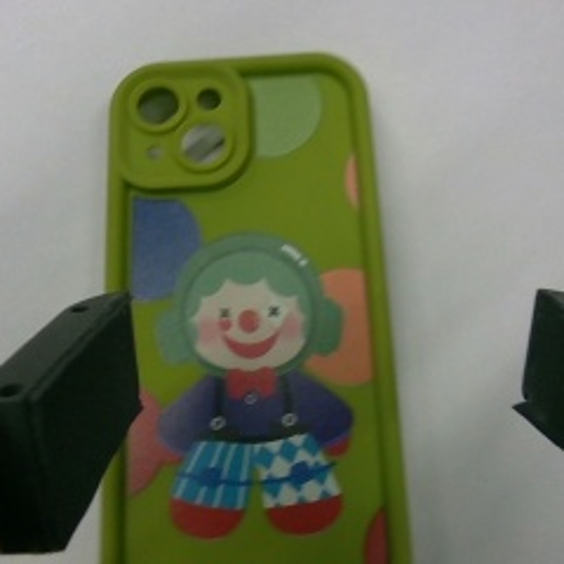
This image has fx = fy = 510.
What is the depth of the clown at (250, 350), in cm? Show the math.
Physical span: about 6.5 cm
Endpoints: (245, 236), (257, 482)
Apparent span = sqrt((257 - 245)^2 + (482 - 236)^2) = 246 px
Distance from the camera = focal length * physical span / apparent span = 510 * 6.5 / 246 = 13.5 cm
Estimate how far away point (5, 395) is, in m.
0.06
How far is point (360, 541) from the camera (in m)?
0.13
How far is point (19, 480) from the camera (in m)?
0.06
